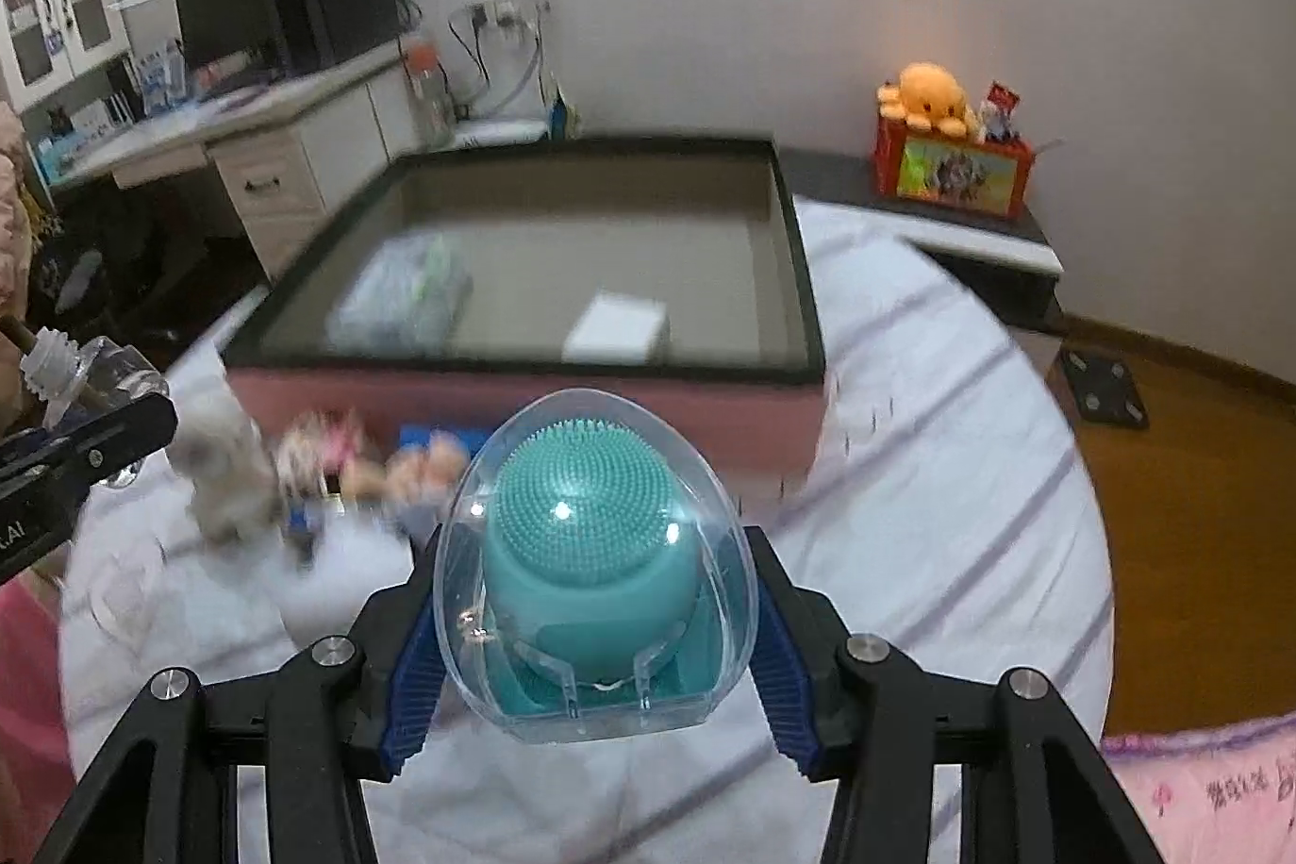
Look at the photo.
For the teal brush case, is its width over 10 cm? Write 1 for yes and 0 for no. Answer: 0
Depth estimate for the teal brush case, please. Report lengths in centimeters. Answer: 9.3 cm
